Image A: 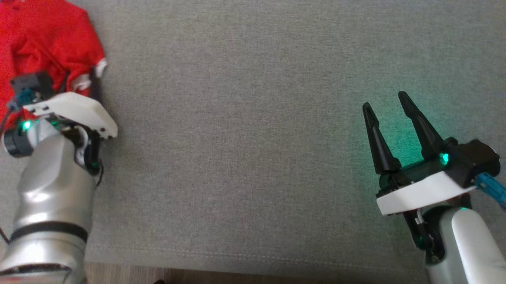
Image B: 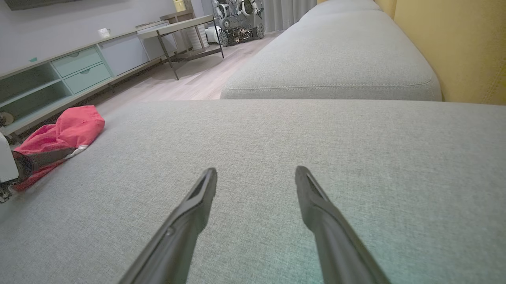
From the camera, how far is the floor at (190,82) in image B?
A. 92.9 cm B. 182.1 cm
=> B
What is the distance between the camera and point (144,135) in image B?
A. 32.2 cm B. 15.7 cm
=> A
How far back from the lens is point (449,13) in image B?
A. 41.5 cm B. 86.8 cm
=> A
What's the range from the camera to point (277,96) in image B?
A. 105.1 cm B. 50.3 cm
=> B
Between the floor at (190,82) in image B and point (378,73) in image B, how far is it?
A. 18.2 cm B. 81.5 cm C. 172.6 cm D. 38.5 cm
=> C
